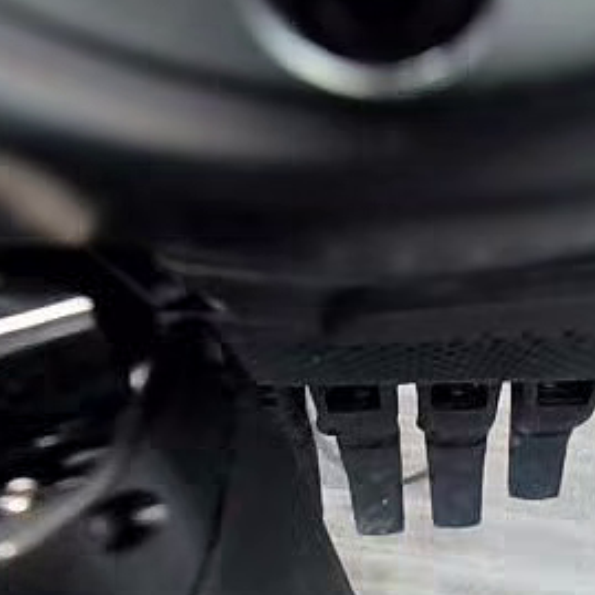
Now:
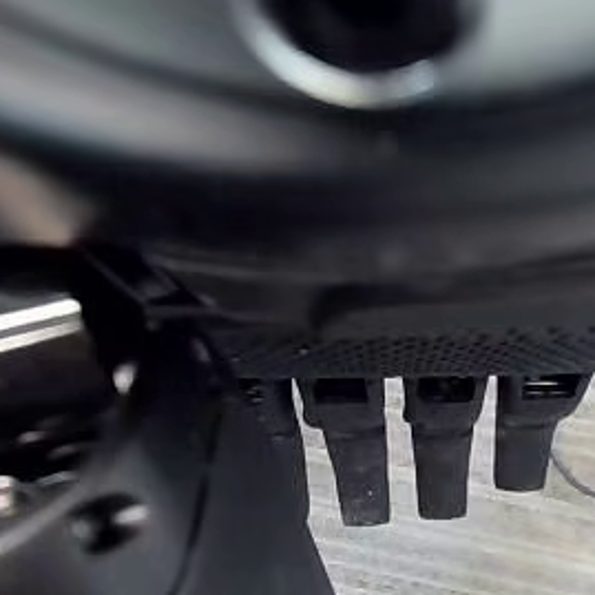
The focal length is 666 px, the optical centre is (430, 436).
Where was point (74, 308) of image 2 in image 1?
moved
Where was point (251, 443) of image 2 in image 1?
on the gripper
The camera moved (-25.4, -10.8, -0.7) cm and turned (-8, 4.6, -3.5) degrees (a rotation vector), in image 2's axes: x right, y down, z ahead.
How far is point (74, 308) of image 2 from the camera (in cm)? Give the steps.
Same point in image 1: it moved, so can't triangulate
Estimated depth: about 5.4 cm
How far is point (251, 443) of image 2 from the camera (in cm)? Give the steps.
Same point in image 1: it moves with the camera, so can't triangulate
Estimated depth: about 6.9 cm
